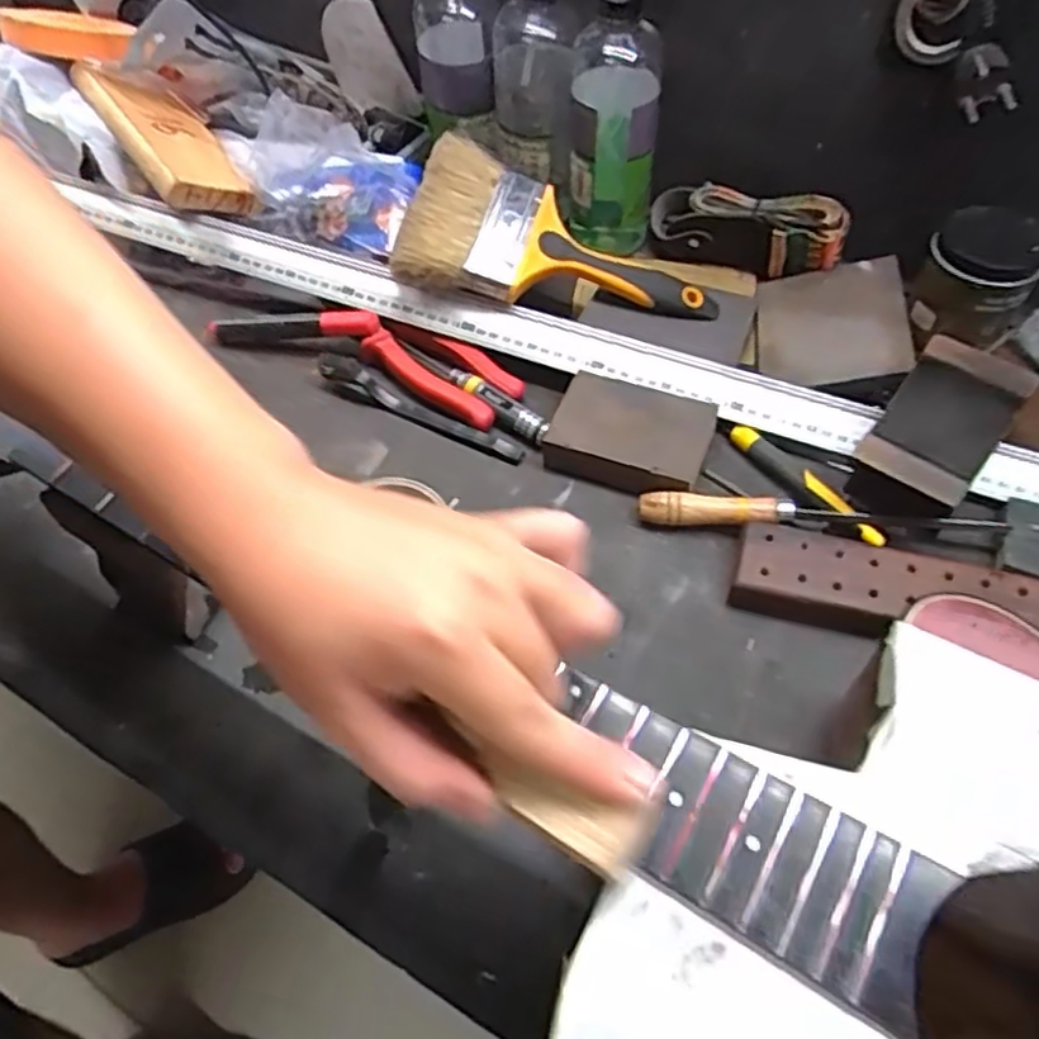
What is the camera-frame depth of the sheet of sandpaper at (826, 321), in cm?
56.8
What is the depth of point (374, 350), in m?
0.57
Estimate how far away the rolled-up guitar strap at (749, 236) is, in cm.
62.5
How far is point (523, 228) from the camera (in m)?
0.57
